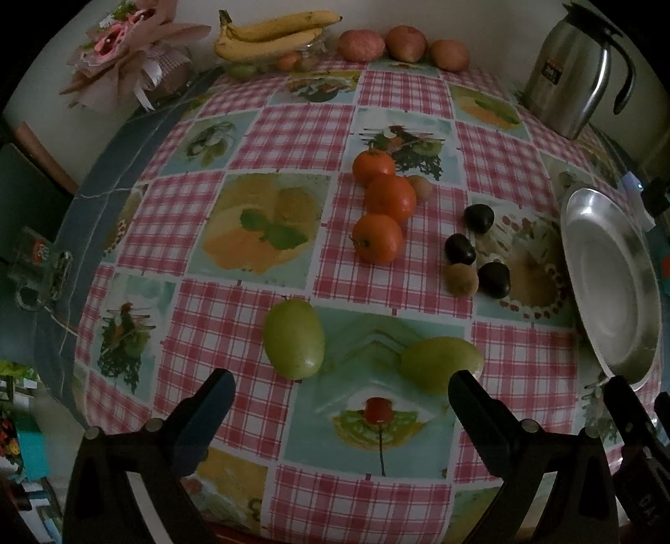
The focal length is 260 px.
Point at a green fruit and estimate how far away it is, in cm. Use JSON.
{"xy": [294, 342], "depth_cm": 14.7}
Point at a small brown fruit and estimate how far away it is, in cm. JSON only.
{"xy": [461, 278], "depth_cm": 16.8}
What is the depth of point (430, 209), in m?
0.209
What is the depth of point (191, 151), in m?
0.260
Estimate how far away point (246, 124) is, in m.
0.264
